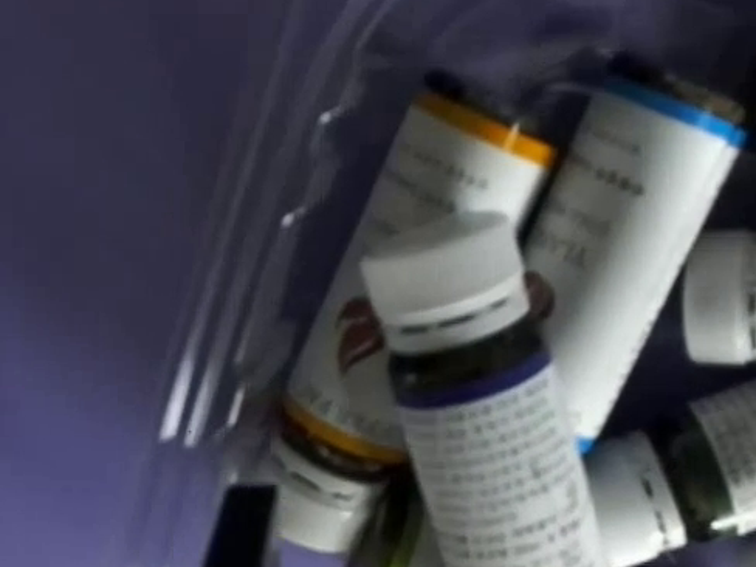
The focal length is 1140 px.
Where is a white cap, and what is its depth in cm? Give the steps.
Location: (733, 261)
Opposite edges: (729, 364), (732, 230)
Span in the image = √((732 - 729)² + (364 - 230)²) = 134 px
Real span ≈ 2.1 cm
Depth = focal length · real span / span in the image = 1140 · 2.1 / 134 = 17.9 cm
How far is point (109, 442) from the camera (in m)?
0.20
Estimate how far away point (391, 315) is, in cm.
15.6
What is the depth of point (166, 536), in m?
0.21
